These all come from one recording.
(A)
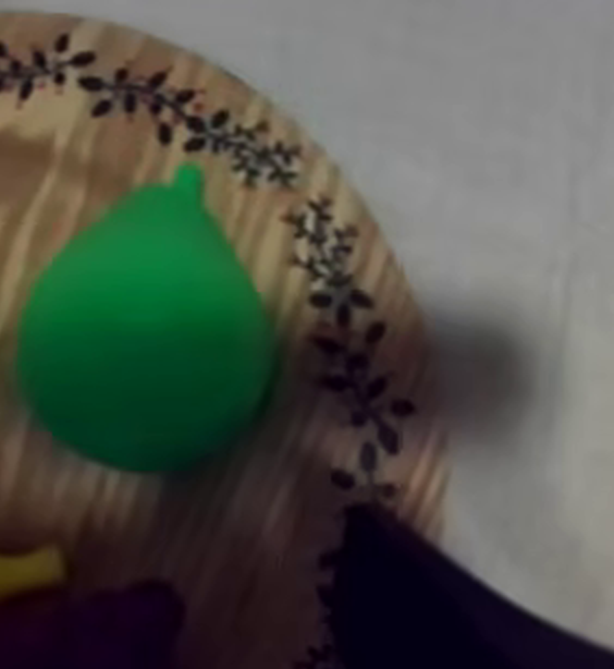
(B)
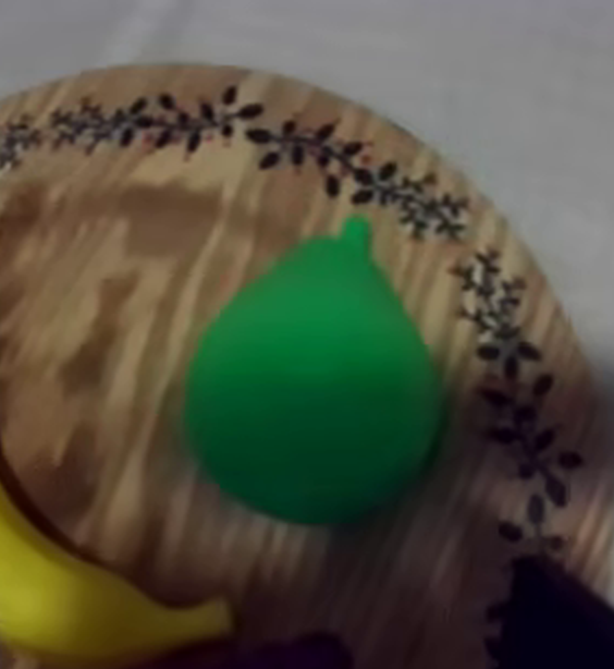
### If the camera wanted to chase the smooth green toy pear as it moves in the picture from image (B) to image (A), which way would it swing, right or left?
left

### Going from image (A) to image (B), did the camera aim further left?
yes

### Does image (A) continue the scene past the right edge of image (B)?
yes

